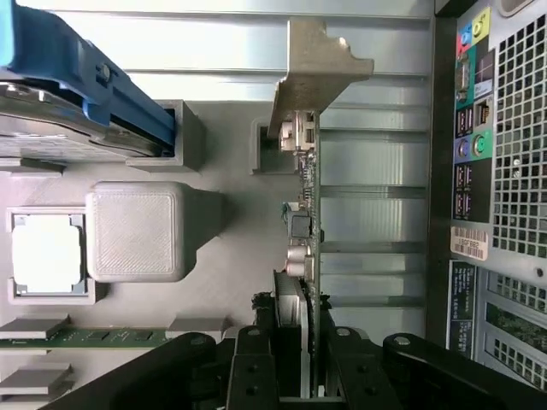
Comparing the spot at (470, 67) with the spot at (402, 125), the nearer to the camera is the spot at (470, 67).
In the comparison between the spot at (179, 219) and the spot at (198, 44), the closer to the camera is the spot at (179, 219).
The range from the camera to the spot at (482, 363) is 220mm.
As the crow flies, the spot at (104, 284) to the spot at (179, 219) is 173mm.
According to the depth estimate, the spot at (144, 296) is 235mm from the camera.
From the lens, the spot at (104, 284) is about 233mm away.
